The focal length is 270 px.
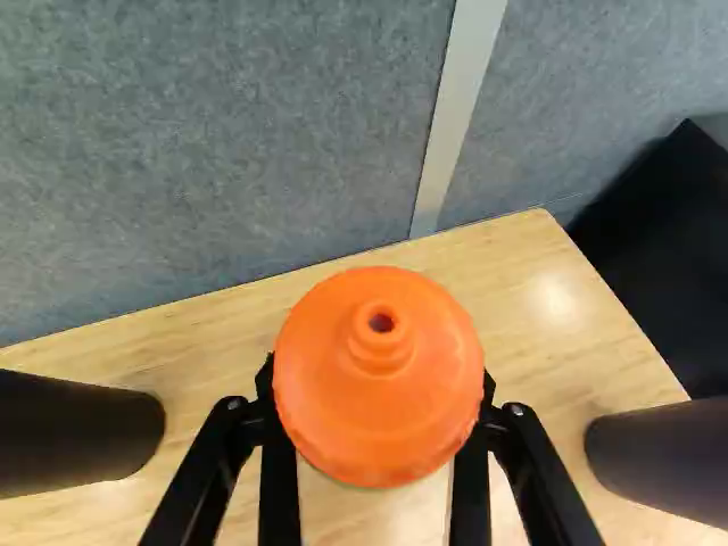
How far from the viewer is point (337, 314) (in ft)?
0.299

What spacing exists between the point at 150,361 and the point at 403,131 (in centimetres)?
34.7

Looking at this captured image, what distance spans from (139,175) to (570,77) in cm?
39.7

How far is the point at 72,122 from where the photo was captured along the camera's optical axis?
0.166 m

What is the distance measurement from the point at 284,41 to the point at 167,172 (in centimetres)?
13.5

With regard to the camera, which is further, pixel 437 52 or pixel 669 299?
pixel 669 299

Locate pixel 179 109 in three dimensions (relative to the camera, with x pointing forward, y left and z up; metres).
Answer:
(0.182, 0.133, 0.119)

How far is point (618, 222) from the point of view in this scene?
46.2 cm

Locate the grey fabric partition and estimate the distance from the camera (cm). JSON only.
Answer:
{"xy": [215, 138], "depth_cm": 20.5}

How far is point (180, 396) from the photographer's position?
266 millimetres

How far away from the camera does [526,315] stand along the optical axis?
312 millimetres

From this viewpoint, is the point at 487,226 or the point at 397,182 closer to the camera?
the point at 397,182

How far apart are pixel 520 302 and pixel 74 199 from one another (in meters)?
0.436

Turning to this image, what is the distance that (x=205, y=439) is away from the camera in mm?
103

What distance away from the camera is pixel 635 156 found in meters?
0.411

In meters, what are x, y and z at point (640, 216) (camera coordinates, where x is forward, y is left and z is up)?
(0.423, -0.429, 0.108)

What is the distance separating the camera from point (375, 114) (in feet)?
0.757
